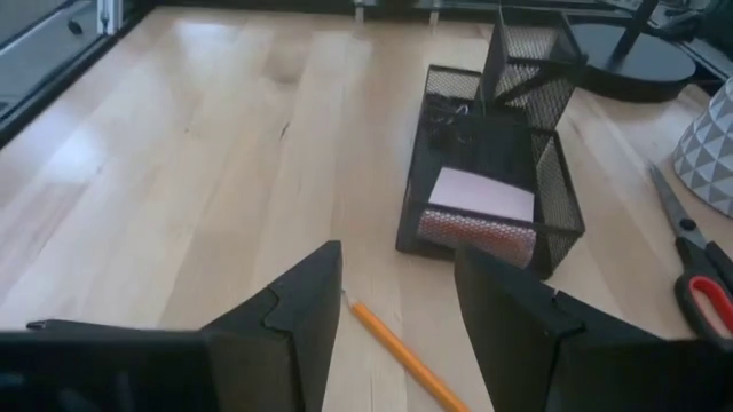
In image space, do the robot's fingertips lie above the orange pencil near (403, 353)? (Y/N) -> Y.
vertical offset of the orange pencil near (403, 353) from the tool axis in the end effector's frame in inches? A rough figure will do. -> 4 in down in the wrist view.
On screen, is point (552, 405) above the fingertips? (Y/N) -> N.
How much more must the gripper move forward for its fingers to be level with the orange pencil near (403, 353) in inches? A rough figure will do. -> 3 in from the fingertips.
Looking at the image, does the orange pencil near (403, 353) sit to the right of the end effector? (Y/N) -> Y.
